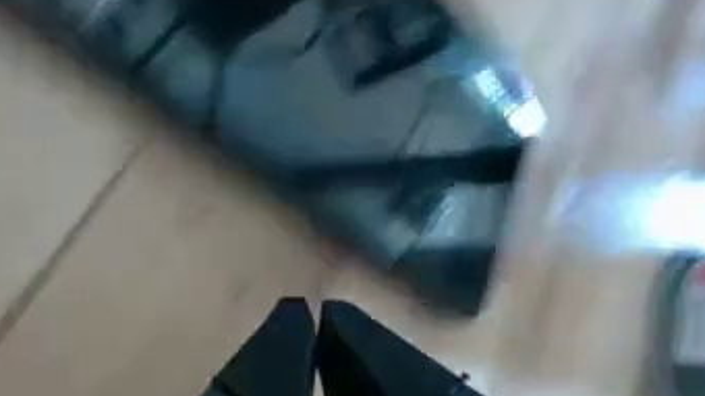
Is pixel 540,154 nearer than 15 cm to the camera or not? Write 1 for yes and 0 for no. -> 0
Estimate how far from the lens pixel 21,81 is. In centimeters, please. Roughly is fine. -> Its depth is about 11 cm.
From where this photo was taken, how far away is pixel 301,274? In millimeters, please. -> It's about 151 mm away.
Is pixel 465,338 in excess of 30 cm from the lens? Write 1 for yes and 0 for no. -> 0
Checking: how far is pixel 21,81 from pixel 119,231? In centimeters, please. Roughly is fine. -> It comes to 3 cm.
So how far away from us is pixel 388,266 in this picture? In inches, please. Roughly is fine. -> Approximately 7 in.
